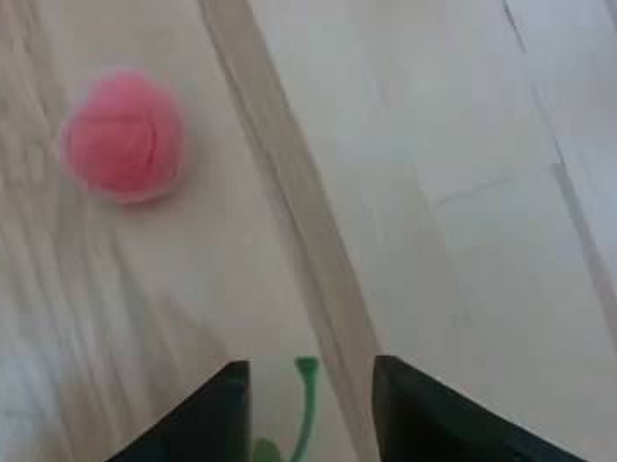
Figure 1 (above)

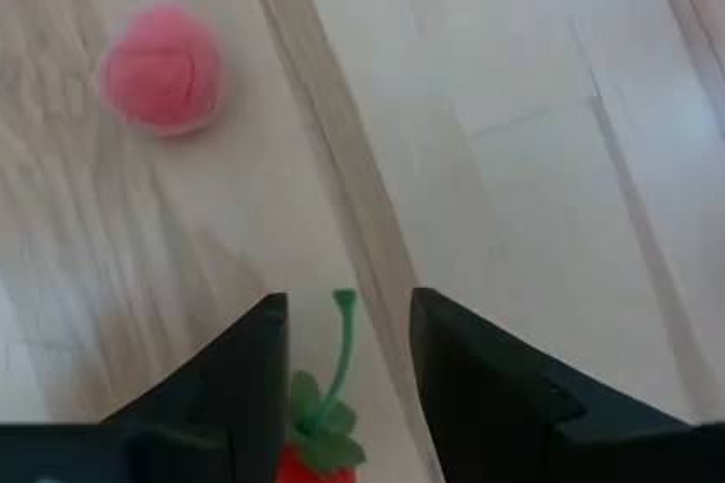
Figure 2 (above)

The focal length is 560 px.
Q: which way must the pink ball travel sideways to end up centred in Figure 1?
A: Right
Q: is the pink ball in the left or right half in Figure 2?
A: Left
